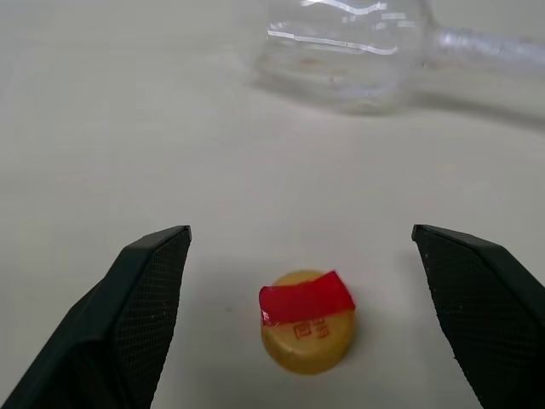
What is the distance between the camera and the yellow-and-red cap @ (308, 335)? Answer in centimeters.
10.6 centimeters
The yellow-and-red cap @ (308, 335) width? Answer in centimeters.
3.0 centimeters
